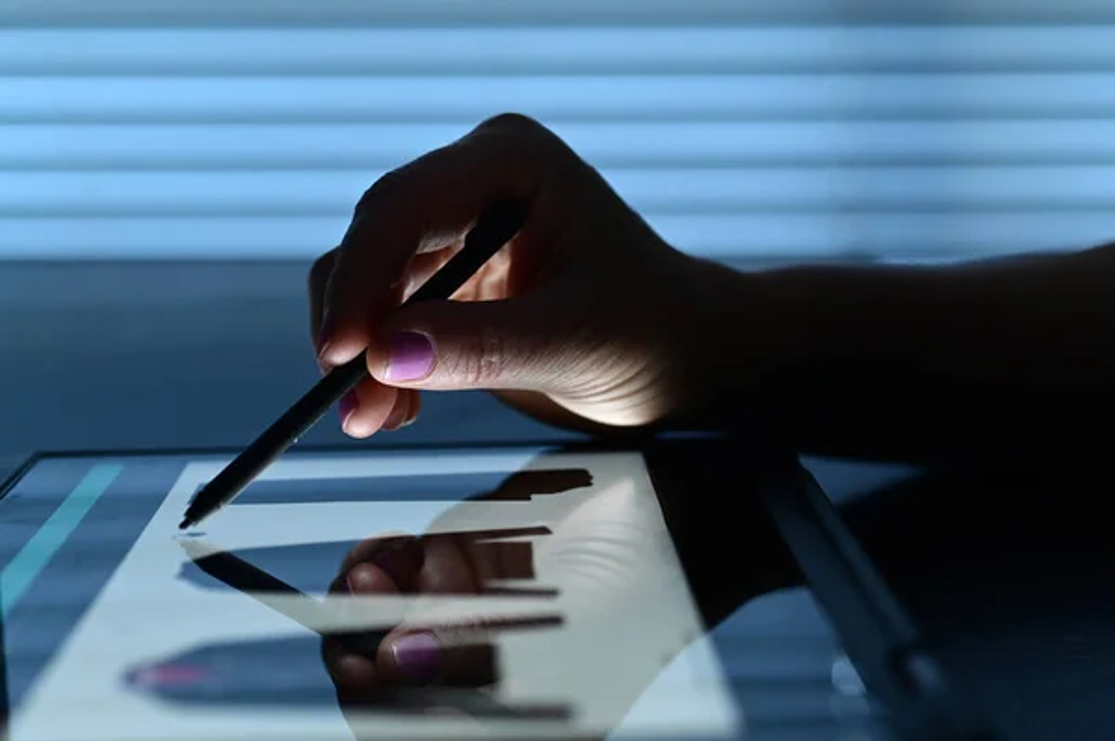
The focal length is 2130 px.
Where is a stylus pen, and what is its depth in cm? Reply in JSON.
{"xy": [354, 368], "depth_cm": 62.1}
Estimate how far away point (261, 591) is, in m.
0.541
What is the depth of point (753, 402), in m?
0.712
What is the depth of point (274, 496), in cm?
62.4
